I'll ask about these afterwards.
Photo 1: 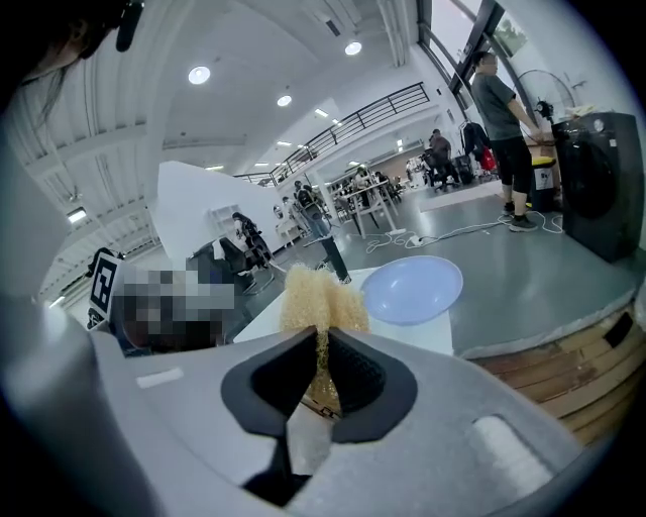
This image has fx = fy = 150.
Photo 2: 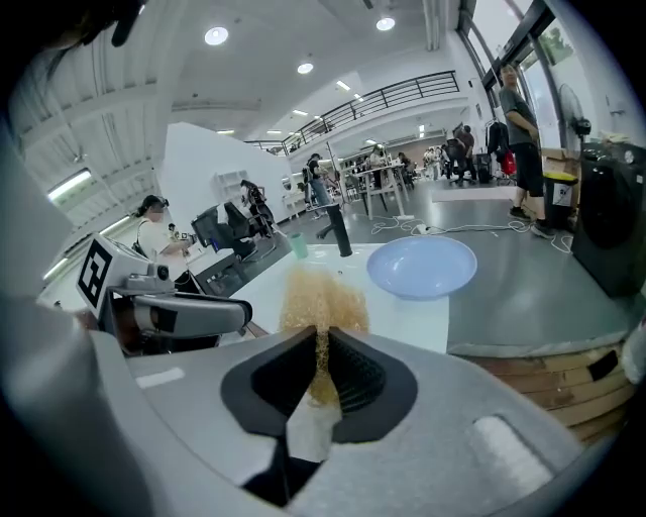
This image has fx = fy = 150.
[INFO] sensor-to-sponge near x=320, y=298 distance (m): 0.11
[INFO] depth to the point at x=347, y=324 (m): 0.11
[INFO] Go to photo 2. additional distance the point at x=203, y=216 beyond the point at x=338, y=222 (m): 1.61
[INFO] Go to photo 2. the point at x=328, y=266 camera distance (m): 0.51
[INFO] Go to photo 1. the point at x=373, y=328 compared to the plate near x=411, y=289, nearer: point at x=373, y=328
